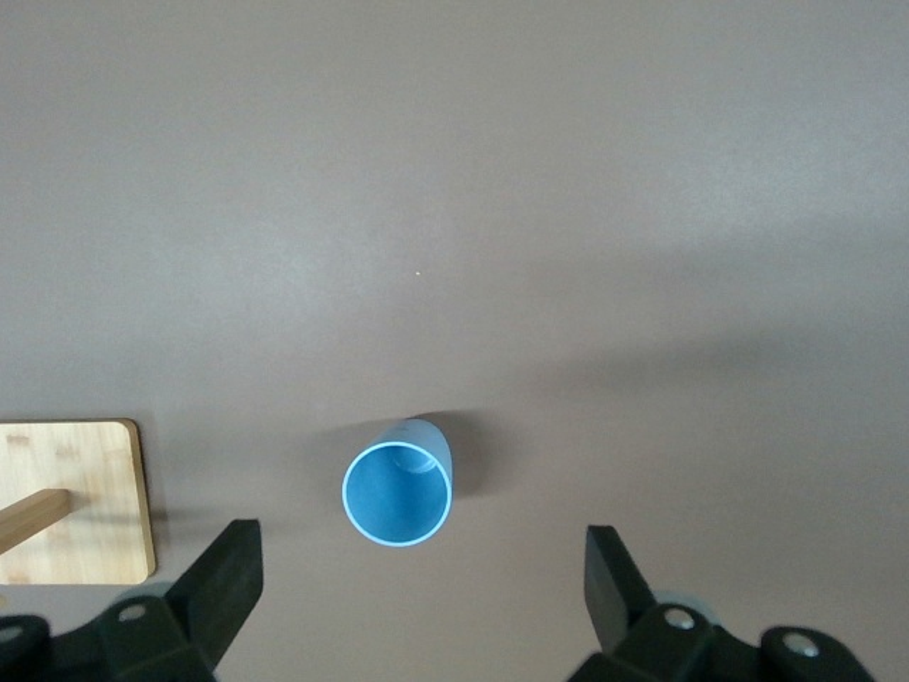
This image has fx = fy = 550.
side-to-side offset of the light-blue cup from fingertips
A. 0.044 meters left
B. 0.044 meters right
A.
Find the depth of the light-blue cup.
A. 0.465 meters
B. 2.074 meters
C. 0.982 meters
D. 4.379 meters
A.
